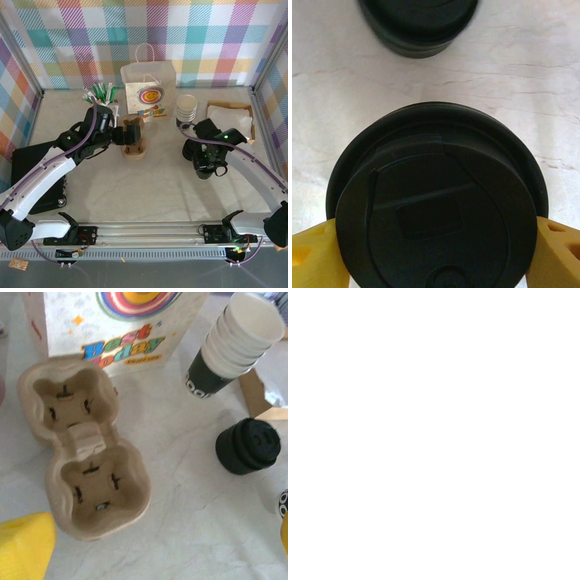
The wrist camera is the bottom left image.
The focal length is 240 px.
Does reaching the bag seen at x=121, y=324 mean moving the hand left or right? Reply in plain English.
To bring the tool in line with the bag seen at x=121, y=324, nudge it left.
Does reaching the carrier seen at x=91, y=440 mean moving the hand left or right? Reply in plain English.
To bring the tool in line with the carrier seen at x=91, y=440, nudge it left.
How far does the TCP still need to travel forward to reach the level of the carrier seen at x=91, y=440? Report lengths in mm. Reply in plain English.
The approach depth from the fingertips to the carrier seen at x=91, y=440 is about 177 mm.
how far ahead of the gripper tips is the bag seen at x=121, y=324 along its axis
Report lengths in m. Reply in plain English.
The gripper's remaining advance to be level with the bag seen at x=121, y=324 is 0.261 m.
